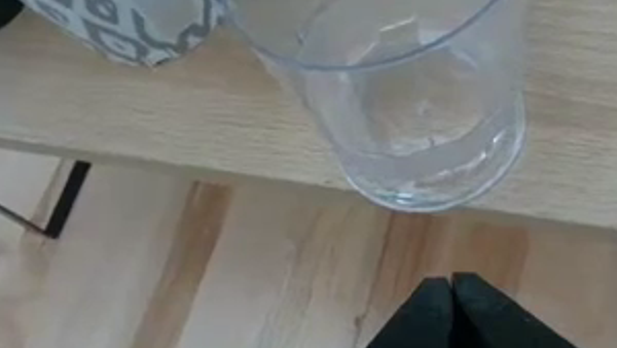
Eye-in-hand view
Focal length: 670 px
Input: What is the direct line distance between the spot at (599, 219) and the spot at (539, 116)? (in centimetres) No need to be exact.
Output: 4 centimetres
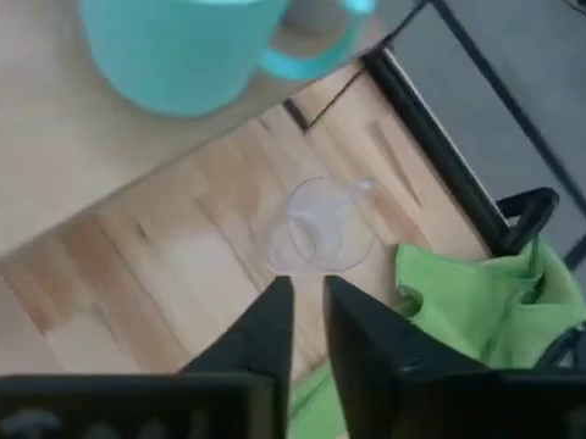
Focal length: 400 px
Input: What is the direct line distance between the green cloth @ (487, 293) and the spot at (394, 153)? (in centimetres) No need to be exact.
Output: 17 centimetres
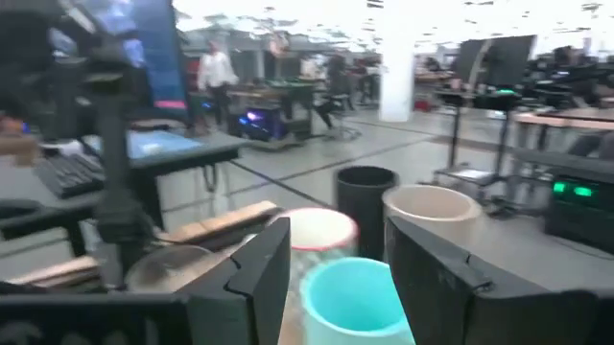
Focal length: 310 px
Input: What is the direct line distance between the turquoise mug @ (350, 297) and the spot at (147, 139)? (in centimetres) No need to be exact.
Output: 114 centimetres
